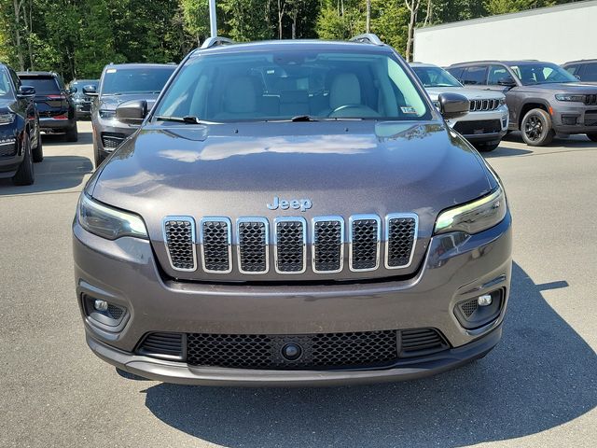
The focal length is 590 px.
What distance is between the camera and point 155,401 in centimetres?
287

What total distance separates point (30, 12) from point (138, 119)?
44770 millimetres

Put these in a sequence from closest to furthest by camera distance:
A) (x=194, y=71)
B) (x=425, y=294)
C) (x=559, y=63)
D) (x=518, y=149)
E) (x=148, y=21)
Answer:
1. (x=425, y=294)
2. (x=194, y=71)
3. (x=518, y=149)
4. (x=559, y=63)
5. (x=148, y=21)

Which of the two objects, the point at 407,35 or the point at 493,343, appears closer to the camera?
the point at 493,343

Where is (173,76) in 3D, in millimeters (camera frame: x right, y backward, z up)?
(-857, -4035, 1010)

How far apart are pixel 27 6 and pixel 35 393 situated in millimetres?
46622

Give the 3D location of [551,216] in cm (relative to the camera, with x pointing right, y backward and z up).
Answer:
(279, -651, 9)

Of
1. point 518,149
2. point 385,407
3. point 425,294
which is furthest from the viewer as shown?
point 518,149

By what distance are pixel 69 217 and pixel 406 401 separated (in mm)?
5194

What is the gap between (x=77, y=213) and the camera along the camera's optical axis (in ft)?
8.99

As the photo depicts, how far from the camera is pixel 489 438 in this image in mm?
2543

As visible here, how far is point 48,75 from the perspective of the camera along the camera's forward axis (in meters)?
14.9

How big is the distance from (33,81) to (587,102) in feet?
42.0

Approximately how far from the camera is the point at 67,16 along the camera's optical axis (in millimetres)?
42281

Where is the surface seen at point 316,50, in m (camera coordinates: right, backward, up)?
(0.13, -4.11, 1.20)

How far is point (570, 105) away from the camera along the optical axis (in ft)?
38.3

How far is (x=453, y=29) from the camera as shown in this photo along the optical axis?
25312 millimetres

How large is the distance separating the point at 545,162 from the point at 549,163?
12 cm

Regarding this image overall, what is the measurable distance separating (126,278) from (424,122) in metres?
1.91

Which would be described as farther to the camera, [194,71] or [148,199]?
[194,71]

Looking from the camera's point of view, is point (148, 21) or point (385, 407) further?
point (148, 21)

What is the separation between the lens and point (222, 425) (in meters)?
2.66

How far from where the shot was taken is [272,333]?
7.57 feet
